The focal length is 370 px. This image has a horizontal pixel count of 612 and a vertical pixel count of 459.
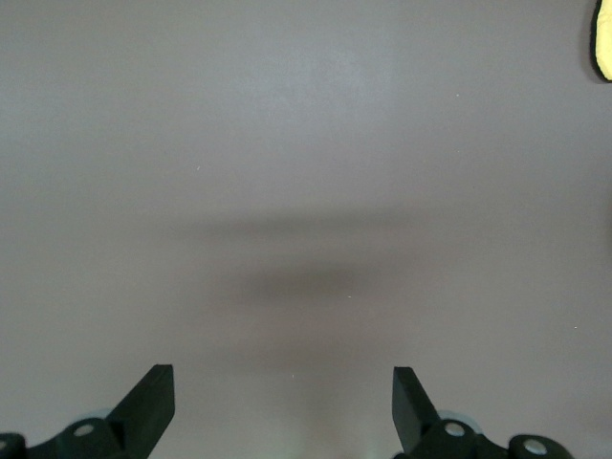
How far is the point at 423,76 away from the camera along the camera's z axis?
491 mm

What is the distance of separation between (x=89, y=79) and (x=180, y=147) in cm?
14.6

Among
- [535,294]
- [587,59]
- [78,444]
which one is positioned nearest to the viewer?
[78,444]

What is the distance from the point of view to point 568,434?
0.632m

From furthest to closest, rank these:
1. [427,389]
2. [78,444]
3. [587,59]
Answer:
[427,389], [587,59], [78,444]

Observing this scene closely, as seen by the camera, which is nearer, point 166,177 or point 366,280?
point 166,177

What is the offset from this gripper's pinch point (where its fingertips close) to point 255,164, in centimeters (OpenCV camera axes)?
(-6.4, -15.8, 35.4)

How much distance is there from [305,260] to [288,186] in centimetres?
11.2

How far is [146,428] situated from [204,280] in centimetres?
44.9

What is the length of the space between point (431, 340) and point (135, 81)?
57.6 centimetres

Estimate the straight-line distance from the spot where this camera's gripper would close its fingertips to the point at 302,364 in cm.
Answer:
45.7

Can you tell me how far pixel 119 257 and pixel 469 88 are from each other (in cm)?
55.4

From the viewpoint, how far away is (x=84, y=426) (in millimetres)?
102

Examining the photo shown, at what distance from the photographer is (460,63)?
48.8 cm

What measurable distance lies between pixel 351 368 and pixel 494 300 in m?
0.249

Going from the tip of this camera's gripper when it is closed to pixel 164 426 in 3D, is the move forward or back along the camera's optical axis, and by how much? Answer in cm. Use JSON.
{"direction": "back", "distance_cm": 2.2}

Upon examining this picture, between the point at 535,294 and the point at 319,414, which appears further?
the point at 319,414

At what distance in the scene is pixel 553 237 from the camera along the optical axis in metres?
0.546

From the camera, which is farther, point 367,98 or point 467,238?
point 467,238

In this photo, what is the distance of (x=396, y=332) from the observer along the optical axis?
0.582 meters

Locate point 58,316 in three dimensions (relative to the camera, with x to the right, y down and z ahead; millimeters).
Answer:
(-393, 129, 576)

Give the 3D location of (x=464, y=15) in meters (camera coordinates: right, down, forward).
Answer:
(0.200, -0.281, 0.474)

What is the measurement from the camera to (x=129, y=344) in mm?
589

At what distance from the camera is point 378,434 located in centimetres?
63.1

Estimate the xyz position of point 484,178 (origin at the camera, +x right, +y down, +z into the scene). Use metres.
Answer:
(0.250, -0.079, 0.525)

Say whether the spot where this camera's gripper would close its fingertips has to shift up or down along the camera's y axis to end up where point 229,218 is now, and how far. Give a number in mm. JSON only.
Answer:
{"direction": "up", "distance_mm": 84}

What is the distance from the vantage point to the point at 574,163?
1.706 feet
